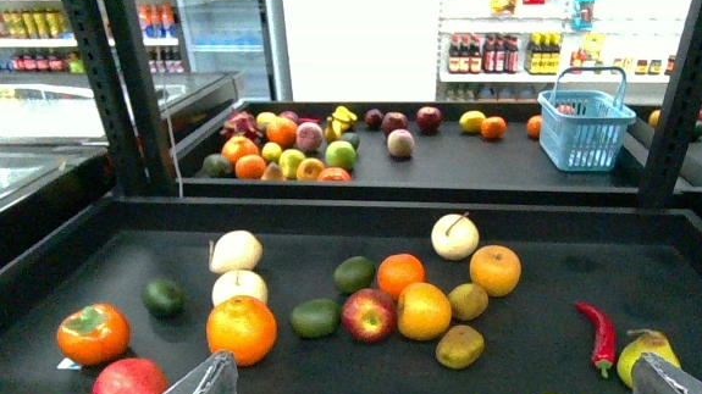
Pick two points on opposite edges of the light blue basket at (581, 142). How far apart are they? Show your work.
Physical span ~ 26.5 cm
Edges: (542, 119), (635, 119)
Apparent span = 635 - 542 = 93 px
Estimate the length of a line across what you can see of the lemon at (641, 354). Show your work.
Physical span ~ 6.8 cm
Edges: (616, 365), (668, 343)
Apparent span = sqrt((668 - 616)**2 + (365 - 343)**2) = 56 px
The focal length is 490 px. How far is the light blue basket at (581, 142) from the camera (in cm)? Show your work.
Distance from the camera = focal length * physical span / apparent span = 490 * 26.5 / 93 = 139.6 cm
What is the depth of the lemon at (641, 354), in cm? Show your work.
Distance from the camera = focal length * physical span / apparent span = 490 * 6.8 / 56 = 59.5 cm
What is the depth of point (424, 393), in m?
0.635
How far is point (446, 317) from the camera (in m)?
0.708
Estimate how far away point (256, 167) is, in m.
1.254
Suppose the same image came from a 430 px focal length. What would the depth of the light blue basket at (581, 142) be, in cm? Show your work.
Distance from the camera = focal length * physical span / apparent span = 430 * 26.5 / 93 = 122.5 cm
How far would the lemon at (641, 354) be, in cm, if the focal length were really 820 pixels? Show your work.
Distance from the camera = focal length * physical span / apparent span = 820 * 6.8 / 56 = 99.6 cm
